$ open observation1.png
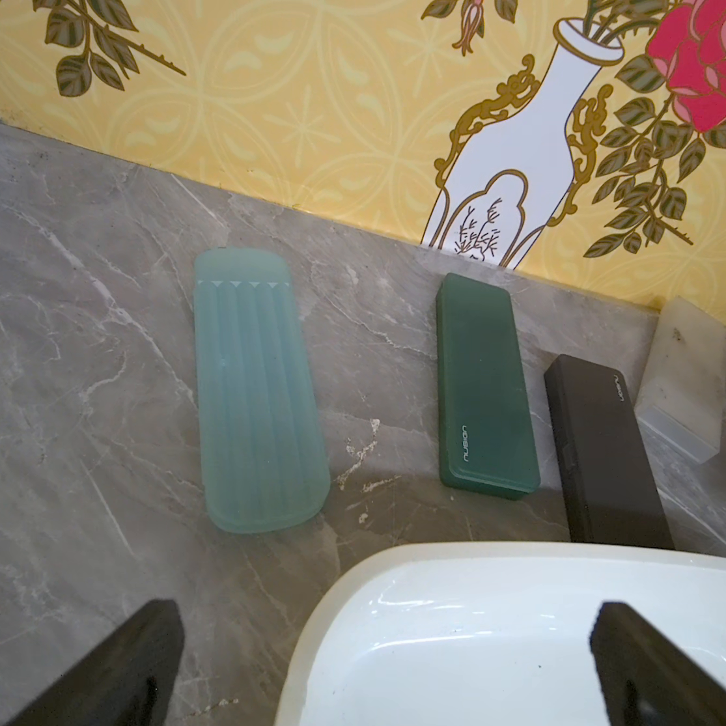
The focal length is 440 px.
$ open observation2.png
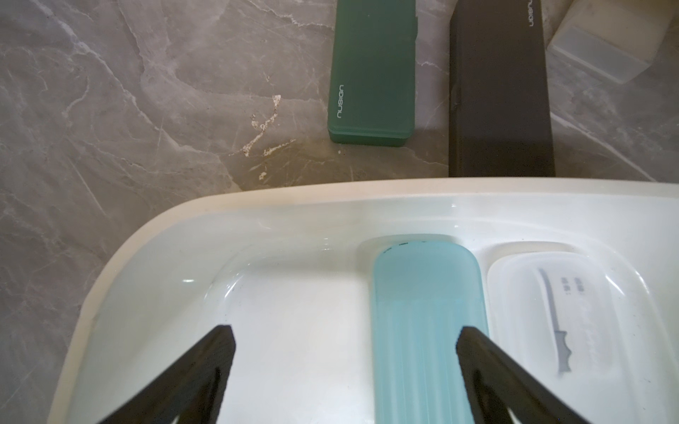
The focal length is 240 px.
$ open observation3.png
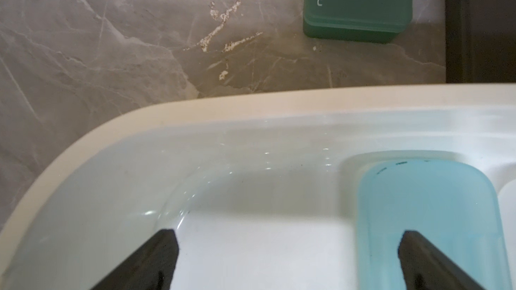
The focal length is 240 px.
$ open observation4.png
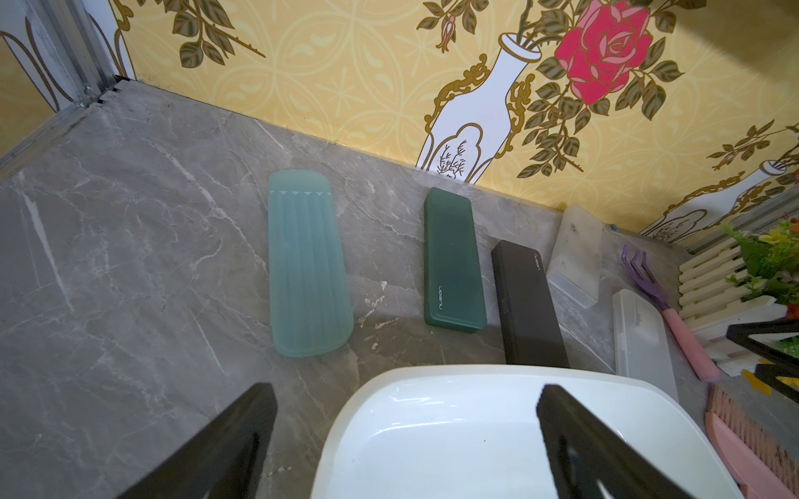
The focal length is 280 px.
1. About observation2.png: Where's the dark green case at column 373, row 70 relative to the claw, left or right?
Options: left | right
right
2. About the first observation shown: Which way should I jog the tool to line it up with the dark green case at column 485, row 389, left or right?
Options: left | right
right
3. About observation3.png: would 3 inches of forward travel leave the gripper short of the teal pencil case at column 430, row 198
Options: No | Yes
No
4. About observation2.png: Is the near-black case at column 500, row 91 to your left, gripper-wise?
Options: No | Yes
No
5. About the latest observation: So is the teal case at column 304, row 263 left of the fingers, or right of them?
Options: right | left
left
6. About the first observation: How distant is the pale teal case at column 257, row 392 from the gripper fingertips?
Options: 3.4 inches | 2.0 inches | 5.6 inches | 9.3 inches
9.3 inches
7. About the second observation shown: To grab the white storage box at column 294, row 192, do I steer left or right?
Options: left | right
left
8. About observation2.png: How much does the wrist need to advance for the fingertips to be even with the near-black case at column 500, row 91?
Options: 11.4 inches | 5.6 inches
5.6 inches
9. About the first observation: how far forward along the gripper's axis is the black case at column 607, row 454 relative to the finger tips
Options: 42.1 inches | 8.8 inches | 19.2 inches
8.8 inches
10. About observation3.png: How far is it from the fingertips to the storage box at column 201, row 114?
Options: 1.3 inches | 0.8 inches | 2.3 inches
2.3 inches
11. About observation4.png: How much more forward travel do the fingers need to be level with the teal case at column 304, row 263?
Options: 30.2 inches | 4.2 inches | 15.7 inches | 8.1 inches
8.1 inches
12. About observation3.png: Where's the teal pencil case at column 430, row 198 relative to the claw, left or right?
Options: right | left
right
